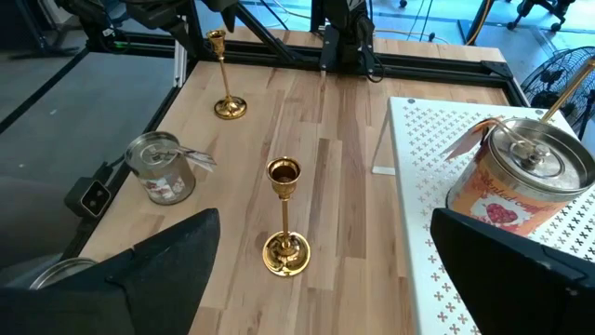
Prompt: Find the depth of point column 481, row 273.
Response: The depth at point column 481, row 273 is 8.2 cm.

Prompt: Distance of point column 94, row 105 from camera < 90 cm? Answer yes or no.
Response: no

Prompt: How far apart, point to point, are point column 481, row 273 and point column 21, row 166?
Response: The vector from point column 481, row 273 to point column 21, row 166 has a length of 213.2 cm.

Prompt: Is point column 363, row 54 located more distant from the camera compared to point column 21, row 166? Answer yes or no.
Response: no

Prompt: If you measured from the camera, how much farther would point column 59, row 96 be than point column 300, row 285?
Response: Behind point column 300, row 285, at a greater camera distance, sits point column 59, row 96, by 152.6 cm.

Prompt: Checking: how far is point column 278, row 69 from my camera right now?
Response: Relative to the camera, point column 278, row 69 sits at a depth of 71.9 cm.

